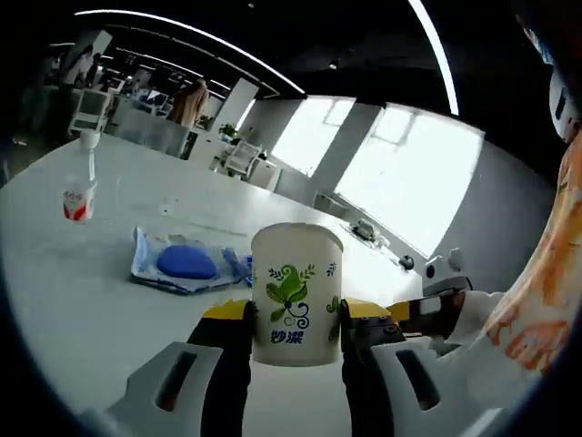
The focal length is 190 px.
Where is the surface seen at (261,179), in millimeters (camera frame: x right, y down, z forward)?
(-658, -688, 3533)

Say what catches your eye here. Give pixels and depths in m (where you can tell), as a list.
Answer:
- crinkled blue plastic pouch (182, 266): 0.269 m
- printed paper cup (296, 289): 0.091 m
- clear bottle (80, 191)

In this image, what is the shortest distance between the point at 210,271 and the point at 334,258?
273mm

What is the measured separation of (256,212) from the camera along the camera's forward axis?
74.4 cm

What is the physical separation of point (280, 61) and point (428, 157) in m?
3.71

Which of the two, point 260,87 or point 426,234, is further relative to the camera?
point 260,87

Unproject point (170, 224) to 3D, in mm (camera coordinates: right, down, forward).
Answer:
(-280, 18, 361)

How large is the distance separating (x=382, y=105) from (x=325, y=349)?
3477 millimetres

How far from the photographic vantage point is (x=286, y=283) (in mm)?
92

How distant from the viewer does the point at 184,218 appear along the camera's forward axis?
41.6cm

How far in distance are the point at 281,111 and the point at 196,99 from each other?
10.915 feet

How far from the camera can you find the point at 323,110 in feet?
12.01

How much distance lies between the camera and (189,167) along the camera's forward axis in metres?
0.78

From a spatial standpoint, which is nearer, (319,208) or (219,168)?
(319,208)

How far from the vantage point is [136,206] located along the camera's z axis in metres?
0.33

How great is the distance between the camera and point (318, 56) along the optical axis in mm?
2622

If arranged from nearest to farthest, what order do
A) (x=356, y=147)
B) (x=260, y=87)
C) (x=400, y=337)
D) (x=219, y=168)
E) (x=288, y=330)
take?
(x=400, y=337), (x=288, y=330), (x=356, y=147), (x=219, y=168), (x=260, y=87)

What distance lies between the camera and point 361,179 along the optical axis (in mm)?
2722
